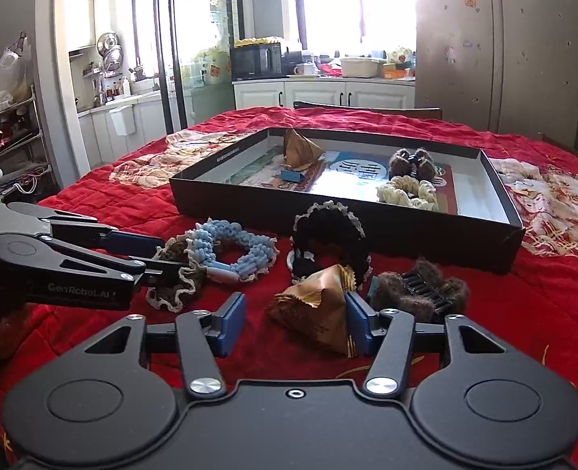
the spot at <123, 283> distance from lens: 13.6 centimeters.
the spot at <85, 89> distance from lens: 301.5 centimeters.
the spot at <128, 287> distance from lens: 13.9 centimeters.
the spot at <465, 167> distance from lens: 33.8 centimeters.
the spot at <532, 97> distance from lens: 94.7 centimeters.
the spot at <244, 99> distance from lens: 211.5 centimeters.
